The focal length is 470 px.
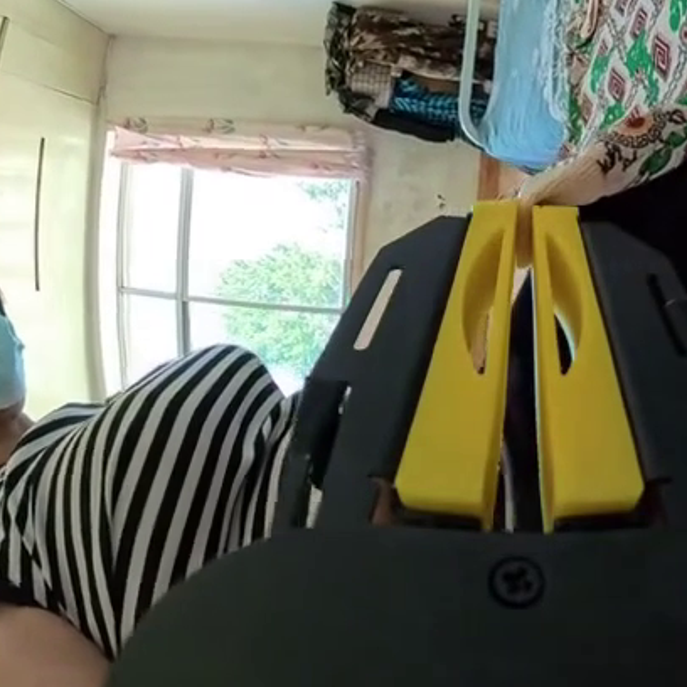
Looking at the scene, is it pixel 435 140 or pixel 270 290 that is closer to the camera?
pixel 435 140

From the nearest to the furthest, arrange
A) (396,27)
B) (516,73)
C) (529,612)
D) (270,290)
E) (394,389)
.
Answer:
(529,612) < (394,389) < (516,73) < (396,27) < (270,290)

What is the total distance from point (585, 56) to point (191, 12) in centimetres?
351.2

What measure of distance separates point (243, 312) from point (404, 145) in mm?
2125

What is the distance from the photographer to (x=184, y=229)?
428.7 centimetres

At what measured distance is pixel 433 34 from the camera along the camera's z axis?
2463mm

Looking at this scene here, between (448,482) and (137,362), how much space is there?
5.277m

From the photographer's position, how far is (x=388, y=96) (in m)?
2.881

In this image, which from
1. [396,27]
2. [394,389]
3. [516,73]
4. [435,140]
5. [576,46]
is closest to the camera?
[394,389]

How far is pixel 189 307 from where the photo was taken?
4.564m

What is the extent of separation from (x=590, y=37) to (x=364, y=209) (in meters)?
3.257

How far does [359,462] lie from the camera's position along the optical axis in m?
0.072

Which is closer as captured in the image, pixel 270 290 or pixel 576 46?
pixel 576 46

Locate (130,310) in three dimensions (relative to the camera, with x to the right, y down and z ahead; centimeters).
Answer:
(-214.8, -22.1, 469.1)

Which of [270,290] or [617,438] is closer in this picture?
[617,438]

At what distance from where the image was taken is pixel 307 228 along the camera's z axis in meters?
4.087

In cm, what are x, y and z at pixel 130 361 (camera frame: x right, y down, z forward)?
(-221.6, 26.8, 488.4)

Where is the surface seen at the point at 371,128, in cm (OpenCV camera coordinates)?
(15.4, -169.0, 353.7)

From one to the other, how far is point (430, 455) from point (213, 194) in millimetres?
4429

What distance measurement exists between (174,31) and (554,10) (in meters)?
3.780

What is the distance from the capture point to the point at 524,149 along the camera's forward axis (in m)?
1.096

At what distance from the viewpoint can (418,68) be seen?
2.559 m

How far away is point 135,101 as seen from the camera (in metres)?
3.768
